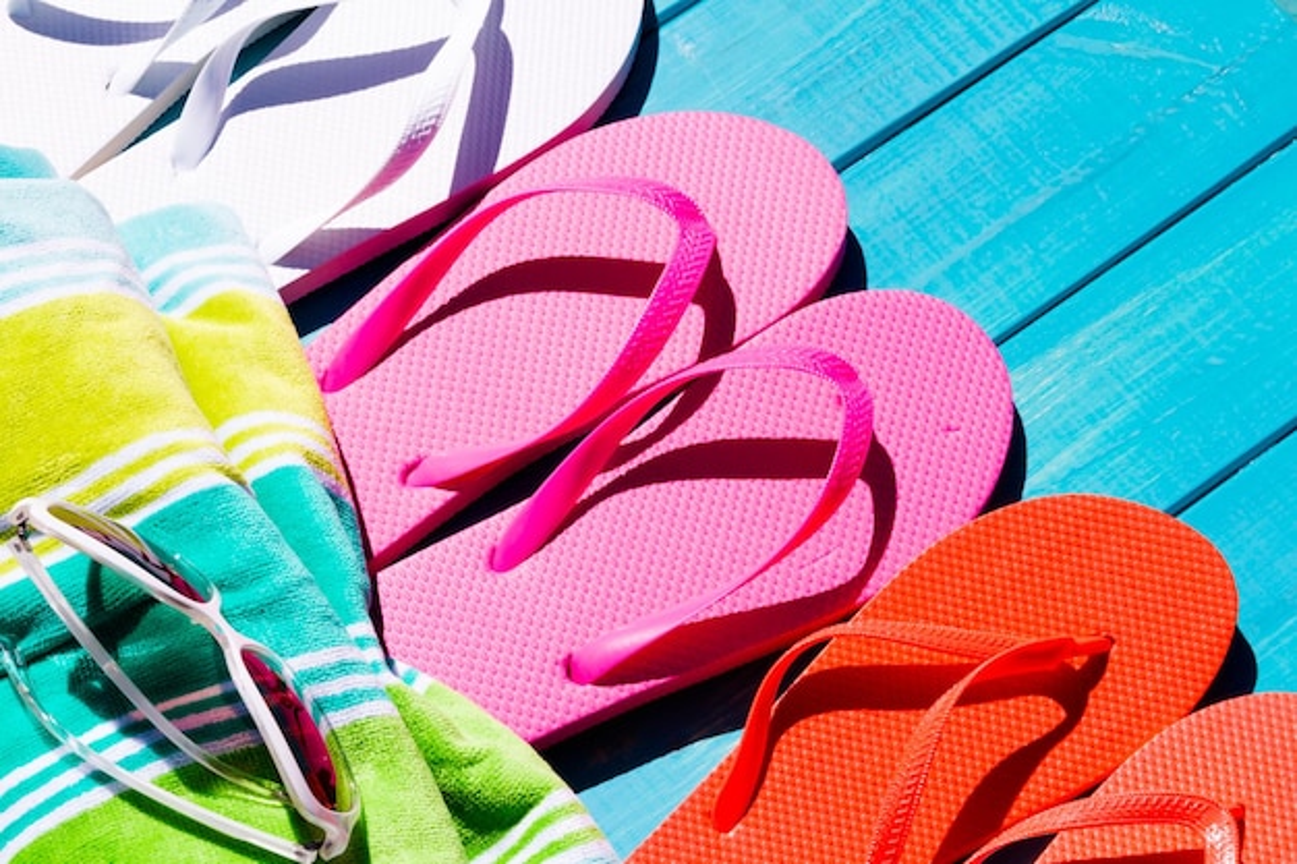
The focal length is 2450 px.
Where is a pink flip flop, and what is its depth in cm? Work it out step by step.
Location: (713, 514)
Endpoints: (427, 670), (999, 359)
Size in the image = √((999 − 427)² + (670 − 359)²) = 651 px
True size ≈ 21.1 cm
Distance from the camera = focal length × true size ÷ size in the image = 2450 × 21.1 ÷ 651 = 79.4 cm
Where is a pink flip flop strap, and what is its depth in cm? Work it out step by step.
Location: (618, 369)
Endpoints: (324, 390), (713, 241)
Size in the image = √((713 − 324)² + (390 − 241)²) = 417 px
True size ≈ 13.7 cm
Distance from the camera = focal length × true size ÷ size in the image = 2450 × 13.7 ÷ 417 = 80.5 cm
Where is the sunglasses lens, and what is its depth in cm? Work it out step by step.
Location: (301, 734)
Endpoints: (251, 651), (344, 811)
Size in the image = √((344 − 251)² + (811 − 651)²) = 185 px
True size ≈ 5.4 cm
Distance from the camera = focal length × true size ÷ size in the image = 2450 × 5.4 ÷ 185 = 71.5 cm
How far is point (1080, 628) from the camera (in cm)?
78.0
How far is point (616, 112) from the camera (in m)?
0.887
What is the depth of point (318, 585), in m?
0.745
